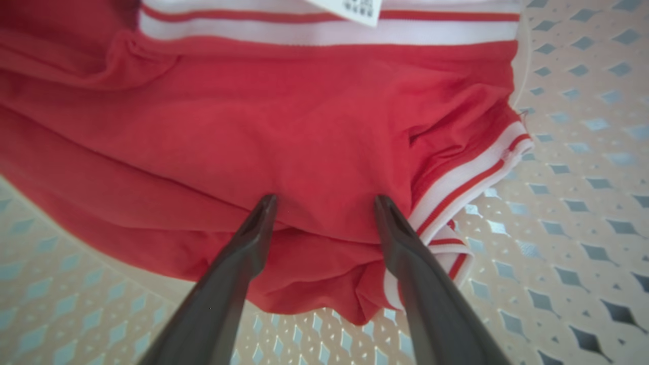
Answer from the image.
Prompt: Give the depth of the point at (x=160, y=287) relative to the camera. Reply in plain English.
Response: It's about 15.6 cm away.

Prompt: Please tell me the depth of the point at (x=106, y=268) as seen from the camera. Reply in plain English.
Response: Roughly 13.6 cm from the viewpoint.

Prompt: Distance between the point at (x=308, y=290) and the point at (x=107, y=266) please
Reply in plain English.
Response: It's about 11.8 cm.

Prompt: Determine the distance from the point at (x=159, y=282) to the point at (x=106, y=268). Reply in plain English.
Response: roughly 3.1 cm

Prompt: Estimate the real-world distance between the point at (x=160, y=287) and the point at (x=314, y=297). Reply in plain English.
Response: Somewhere around 10.3 cm.

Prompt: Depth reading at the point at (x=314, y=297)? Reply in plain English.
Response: Maybe 13.6 cm.

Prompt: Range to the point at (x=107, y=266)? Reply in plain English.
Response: Looks like 13.7 cm.

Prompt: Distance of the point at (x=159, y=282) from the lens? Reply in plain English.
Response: 15.6 cm or so.

